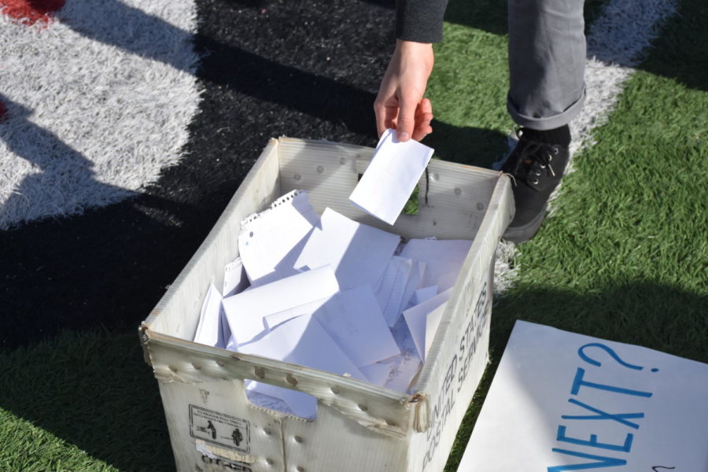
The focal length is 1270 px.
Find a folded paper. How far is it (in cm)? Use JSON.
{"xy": [391, 176], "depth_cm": 178.6}
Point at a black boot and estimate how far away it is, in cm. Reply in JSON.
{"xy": [535, 178], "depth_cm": 215.6}
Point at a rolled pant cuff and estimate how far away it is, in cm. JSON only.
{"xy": [547, 119], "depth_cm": 212.1}
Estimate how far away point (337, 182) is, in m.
1.932
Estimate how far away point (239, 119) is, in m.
2.447
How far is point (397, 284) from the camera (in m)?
1.895
